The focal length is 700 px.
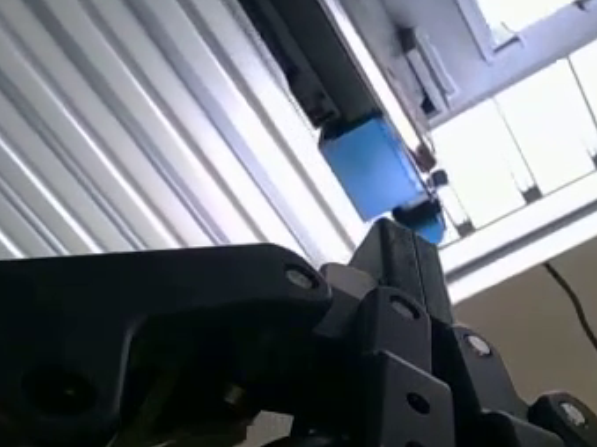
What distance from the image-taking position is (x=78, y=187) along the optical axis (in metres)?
0.384

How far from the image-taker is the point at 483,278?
1.252ft

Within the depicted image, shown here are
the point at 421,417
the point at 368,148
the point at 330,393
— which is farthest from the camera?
the point at 368,148

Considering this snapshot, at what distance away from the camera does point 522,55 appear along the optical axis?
0.322m

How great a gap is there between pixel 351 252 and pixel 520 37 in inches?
5.59

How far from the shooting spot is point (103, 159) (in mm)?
375

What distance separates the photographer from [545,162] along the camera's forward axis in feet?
1.153

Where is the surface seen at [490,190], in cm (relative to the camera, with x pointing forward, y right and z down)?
(36.1, 10.1, -1.7)

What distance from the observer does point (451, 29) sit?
32.1cm

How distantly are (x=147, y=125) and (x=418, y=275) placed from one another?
252mm

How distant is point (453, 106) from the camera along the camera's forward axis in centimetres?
33.6

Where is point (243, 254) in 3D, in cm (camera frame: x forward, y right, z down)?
(10.9, -0.8, 0.5)

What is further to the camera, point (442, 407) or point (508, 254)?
point (508, 254)

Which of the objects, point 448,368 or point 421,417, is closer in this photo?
point 421,417

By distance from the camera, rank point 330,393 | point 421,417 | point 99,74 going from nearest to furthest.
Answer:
point 421,417 → point 330,393 → point 99,74

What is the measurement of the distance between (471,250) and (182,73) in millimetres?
176

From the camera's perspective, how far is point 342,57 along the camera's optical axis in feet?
0.612

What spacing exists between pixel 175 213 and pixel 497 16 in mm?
193

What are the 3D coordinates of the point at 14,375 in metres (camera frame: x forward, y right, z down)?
(0.071, -0.028, 0.015)

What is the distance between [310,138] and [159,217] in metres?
0.094

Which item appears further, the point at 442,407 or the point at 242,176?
the point at 242,176

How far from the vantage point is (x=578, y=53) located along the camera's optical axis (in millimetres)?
326
